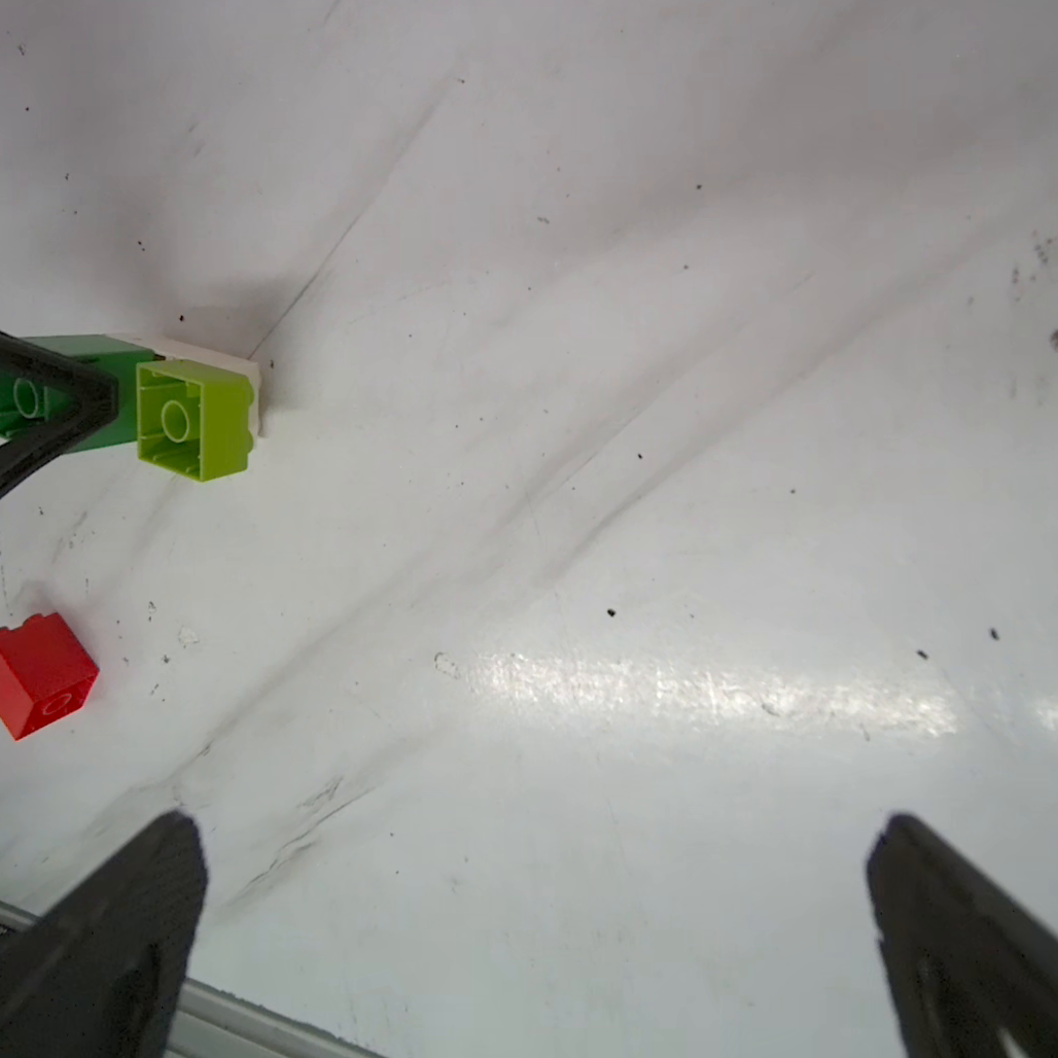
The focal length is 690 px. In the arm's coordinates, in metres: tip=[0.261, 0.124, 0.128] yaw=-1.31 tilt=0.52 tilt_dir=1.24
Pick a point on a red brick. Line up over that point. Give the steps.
Red brick: at (37, 675)
Spot straight below the gripper: (713, 584)
Error right in the picture ≈ -0.310 m
Error up in the picture ≈ -0.085 m
Picture right, in the arm's axes = (cos(yaw), sin(yaw)) = (cos(-1.31), sin(-1.31)) = (0.258, -0.966)
Picture up, in the arm's axes = (-sin(yaw), cos(yaw)) = (0.966, 0.258)
Move = error right × picture right + error up × picture up = -0.310 × (0.258, -0.966) + (-0.085) × (0.966, 0.258) = (-0.162, 0.278) m
Goal = tip + move = (0.261, 0.124) + (-0.162, 0.278) = (0.099, 0.402) m
Distance to move = √((-0.162)² + 0.278²) = 0.322 m
Lined up already (within 0.02 m)? 0.322 ≥ 0.02, so no
